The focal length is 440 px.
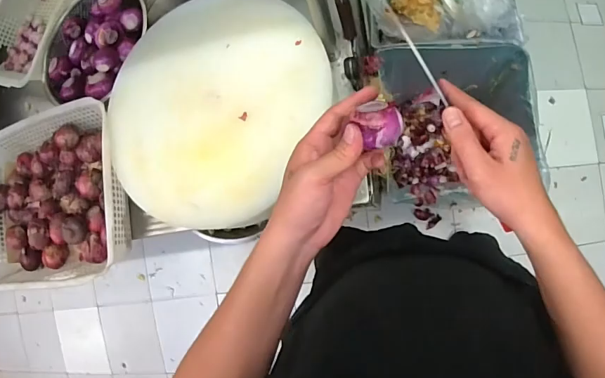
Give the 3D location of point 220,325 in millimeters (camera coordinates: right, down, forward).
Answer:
(-86, 134, 419)

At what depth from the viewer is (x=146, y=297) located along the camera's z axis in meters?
1.580

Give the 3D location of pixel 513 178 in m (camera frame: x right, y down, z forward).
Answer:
(0.182, -0.012, 0.347)

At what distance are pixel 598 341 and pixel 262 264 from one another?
329 mm

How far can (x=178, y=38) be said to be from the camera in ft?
2.076

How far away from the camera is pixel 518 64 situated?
85.3 centimetres

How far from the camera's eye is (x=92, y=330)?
1596mm

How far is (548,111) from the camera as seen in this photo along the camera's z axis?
1.336 m

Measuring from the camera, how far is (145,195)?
0.627 metres

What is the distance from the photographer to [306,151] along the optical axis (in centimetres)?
41.7

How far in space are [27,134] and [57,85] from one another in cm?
10.6

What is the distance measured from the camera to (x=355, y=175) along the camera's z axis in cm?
44.5

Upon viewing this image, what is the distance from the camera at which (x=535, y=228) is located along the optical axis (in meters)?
0.343

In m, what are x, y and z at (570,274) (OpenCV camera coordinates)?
(0.242, 0.075, 0.336)
